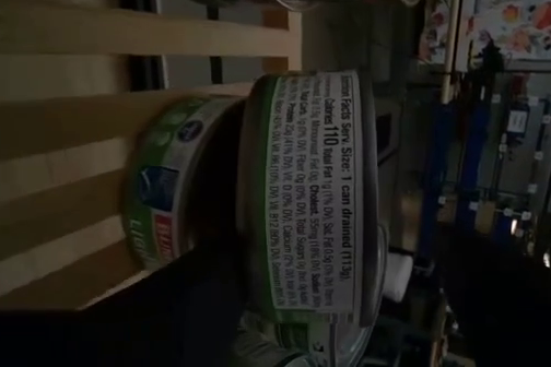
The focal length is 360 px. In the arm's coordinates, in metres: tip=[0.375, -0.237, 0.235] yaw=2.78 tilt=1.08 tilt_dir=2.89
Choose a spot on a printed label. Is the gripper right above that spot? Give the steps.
Printed label: at (313, 191)
Spot straight below the gripper: (235, 209)
Offset right in the picture ≈ -0.017 m (measured in the arm's xy plane; from this camera angle, the point appears right of the landing spot)
Offset up in the picture ≈ 0.018 m
Picture right, in the arm's axes = (cos(yaw), sin(yaw)) = (cos(2.78), sin(2.78)) = (-0.935, 0.354)
Picture up, in the arm's axes = (-sin(yaw), cos(yaw)) = (-0.354, -0.935)
Move = offset right × picture right + offset up × picture up = -0.017 × (-0.935, 0.354) + 0.018 × (-0.354, -0.935) = (0.010, -0.023) m
Target = tip + move = (0.375, -0.237) + (0.010, -0.023) = (0.385, -0.260) m
Distance to move = √(0.010² + (-0.023)²) = 0.025 m
Lined up (within 0.02 m)? 0.025 ≥ 0.02, so no
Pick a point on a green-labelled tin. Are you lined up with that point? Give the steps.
Green-labelled tin: at (182, 176)
Spot straight below the gripper: (235, 209)
Offset right in the picture ≈ -0.015 m
Offset up in the picture ≈ 0.016 m
Picture right, in the arm's axes = (cos(yaw), sin(yaw)) = (cos(2.78), sin(2.78)) = (-0.935, 0.354)
Picture up, in the arm's axes = (-sin(yaw), cos(yaw)) = (-0.354, -0.935)
Move = offset right × picture right + offset up × picture up = -0.015 × (-0.935, 0.354) + 0.016 × (-0.354, -0.935) = (0.008, -0.020) m
Target = tip + move = (0.375, -0.237) + (0.008, -0.020) = (0.383, -0.257) m
Distance to move = √(0.008² + (-0.020)²) = 0.022 m
Lined up (within 0.02 m)? 0.022 ≥ 0.02, so no
